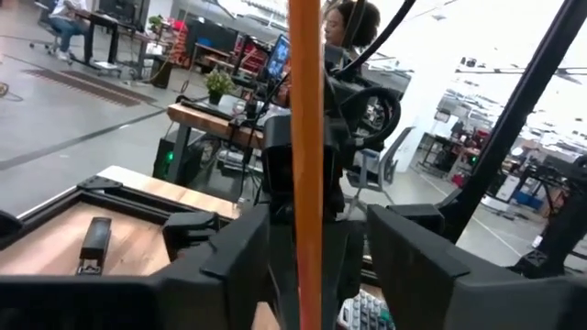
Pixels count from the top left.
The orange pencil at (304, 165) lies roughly 3 centimeters from the fingertips.
